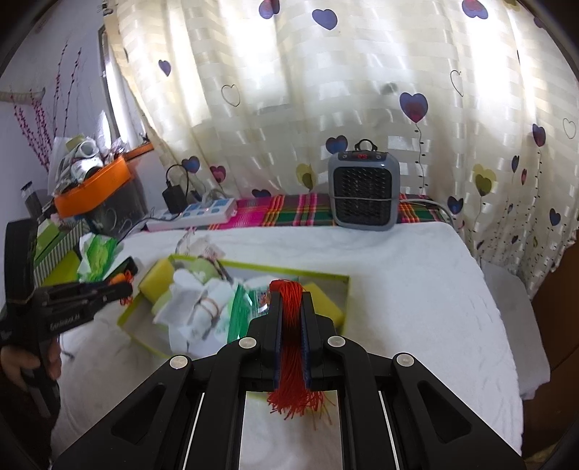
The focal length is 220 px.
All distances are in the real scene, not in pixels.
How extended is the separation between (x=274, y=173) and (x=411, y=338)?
0.428 metres

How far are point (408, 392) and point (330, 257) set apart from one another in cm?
27.7

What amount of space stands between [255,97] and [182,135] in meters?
0.190

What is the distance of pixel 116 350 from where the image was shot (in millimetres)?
227

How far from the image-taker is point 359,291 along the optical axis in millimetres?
263

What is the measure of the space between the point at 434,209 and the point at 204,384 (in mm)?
492

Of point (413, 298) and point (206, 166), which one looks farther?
point (206, 166)

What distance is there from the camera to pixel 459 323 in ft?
0.626

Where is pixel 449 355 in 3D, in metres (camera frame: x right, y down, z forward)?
(0.172, 0.120, 0.166)

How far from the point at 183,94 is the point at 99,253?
1.429ft

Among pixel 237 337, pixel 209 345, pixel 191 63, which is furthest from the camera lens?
pixel 191 63

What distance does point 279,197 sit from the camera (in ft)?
1.724

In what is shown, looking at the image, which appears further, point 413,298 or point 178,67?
point 178,67

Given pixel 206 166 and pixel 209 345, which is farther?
pixel 206 166

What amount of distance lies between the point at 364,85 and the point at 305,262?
0.346 m

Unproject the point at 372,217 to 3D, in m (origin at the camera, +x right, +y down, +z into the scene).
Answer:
(0.138, -0.040, 0.343)

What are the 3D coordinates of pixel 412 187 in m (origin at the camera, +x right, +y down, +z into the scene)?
(0.295, -0.131, 0.456)

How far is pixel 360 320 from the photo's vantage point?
23.0cm

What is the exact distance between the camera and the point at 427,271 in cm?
26.0

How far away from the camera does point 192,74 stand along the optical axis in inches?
14.77

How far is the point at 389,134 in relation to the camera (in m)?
0.386

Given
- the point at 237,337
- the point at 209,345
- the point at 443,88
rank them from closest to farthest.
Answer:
the point at 237,337 < the point at 209,345 < the point at 443,88

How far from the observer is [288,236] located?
389 millimetres
